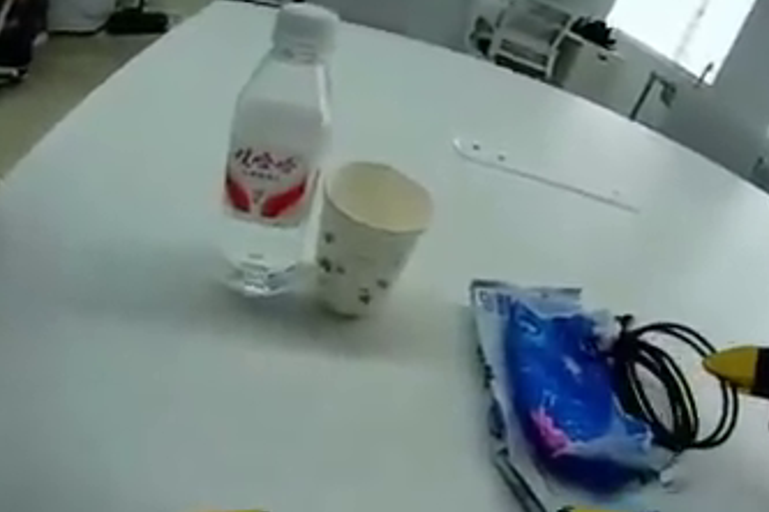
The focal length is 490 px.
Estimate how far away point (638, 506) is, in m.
0.266
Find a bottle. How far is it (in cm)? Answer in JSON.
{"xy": [280, 116], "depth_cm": 22.2}
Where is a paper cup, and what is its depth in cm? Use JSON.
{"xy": [379, 208], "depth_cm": 29.0}
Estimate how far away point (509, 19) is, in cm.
291.5
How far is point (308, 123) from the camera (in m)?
0.230
